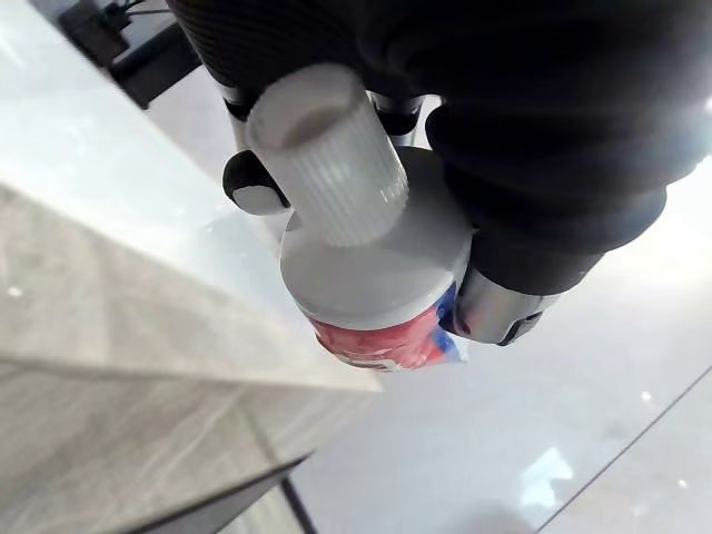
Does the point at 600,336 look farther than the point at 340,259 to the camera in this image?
Yes

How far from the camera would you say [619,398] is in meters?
0.92

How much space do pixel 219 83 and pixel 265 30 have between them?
0.095 feet

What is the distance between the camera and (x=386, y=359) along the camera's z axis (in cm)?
9.2

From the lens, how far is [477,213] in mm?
68

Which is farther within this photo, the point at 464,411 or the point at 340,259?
the point at 464,411

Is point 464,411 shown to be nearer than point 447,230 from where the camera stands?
No

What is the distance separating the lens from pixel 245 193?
106mm

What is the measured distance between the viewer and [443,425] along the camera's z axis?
3.603ft

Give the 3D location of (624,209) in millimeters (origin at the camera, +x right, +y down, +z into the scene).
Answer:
(42, -11, 54)

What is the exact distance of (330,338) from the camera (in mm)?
85

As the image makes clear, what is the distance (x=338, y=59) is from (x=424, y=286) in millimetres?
48

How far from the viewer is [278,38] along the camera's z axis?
62 millimetres

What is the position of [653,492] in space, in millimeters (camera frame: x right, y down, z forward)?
(800, 595, 903)

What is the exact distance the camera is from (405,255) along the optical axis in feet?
0.24

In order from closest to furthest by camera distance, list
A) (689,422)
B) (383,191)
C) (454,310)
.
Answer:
(383,191), (454,310), (689,422)

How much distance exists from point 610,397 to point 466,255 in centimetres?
113.5

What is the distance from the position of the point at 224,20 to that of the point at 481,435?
120.4 cm

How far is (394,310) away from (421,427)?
1175mm

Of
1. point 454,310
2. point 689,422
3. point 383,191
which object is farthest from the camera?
point 689,422

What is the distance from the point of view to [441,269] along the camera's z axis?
0.07 meters

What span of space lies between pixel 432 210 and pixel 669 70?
0.139ft

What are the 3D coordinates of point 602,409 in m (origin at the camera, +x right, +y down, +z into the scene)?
(0.672, 0.374, 0.938)
